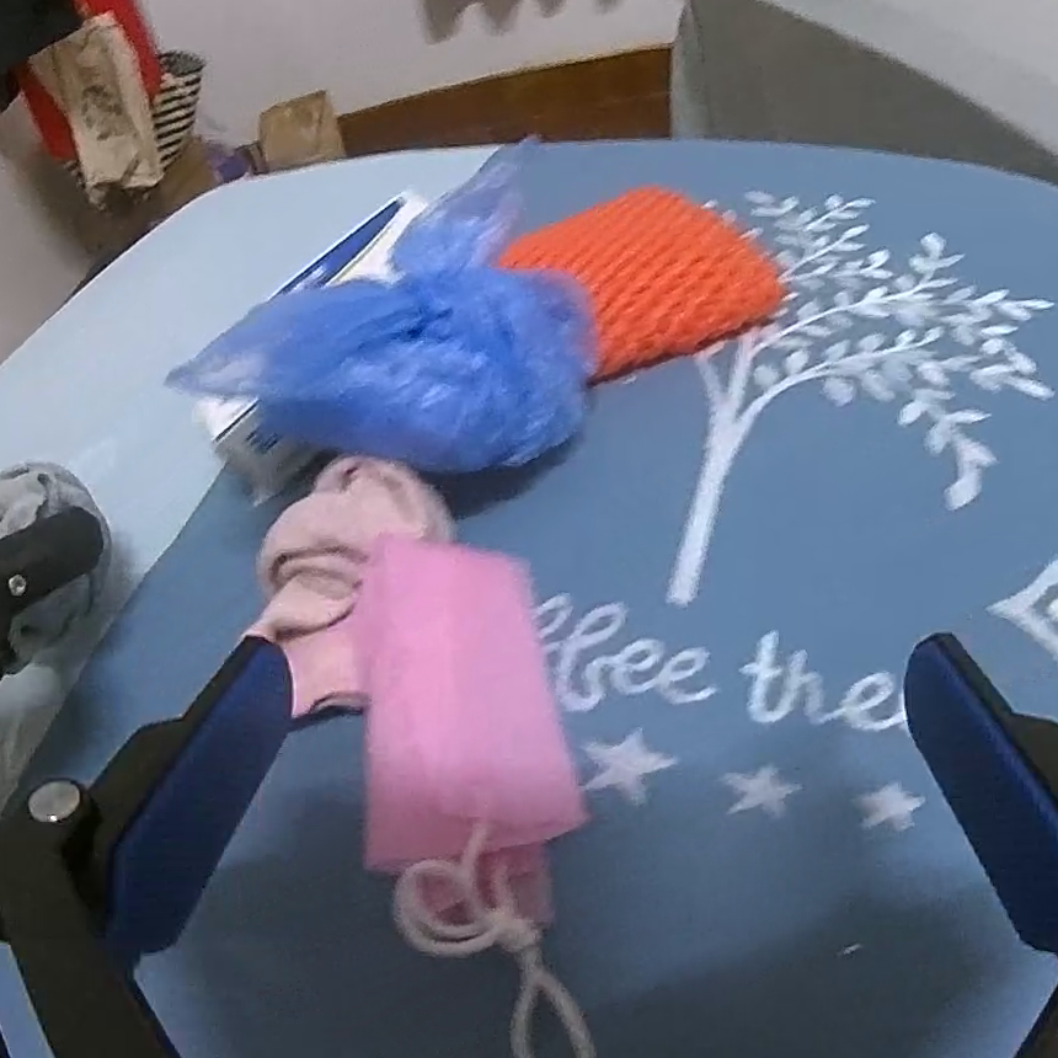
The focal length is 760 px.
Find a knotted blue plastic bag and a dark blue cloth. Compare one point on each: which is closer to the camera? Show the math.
Knotted blue plastic bag: pixel (450, 367), depth ≈ 17.5 cm
Dark blue cloth: pixel (806, 983), depth ≈ 11.0 cm
Comparison: 11.0 < 17.5
Closer to the camera: dark blue cloth
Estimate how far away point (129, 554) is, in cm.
22.3
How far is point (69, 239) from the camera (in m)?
1.361
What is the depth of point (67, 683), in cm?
18.4
